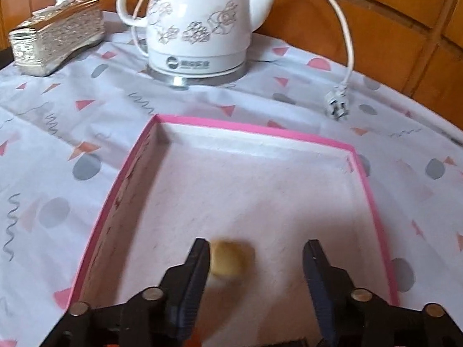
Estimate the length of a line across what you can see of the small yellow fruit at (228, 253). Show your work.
Physical size ≈ 2.4 cm
Endpoints: (228, 240), (228, 277)
Apparent size = 277 - 240 = 37 px
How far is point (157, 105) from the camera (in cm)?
25.9
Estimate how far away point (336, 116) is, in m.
0.317
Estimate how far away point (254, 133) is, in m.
0.220
